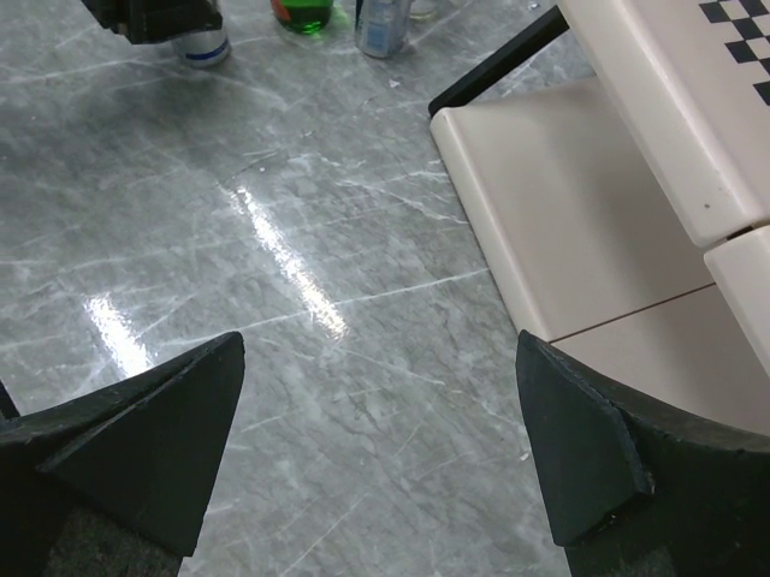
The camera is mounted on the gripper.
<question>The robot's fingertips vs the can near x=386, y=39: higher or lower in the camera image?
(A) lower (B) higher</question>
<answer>A</answer>
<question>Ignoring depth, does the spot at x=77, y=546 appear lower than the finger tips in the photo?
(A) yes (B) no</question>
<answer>A</answer>
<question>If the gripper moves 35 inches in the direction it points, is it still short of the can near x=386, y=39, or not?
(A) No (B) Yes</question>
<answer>A</answer>
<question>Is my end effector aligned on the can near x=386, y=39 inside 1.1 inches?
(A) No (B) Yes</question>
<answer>A</answer>
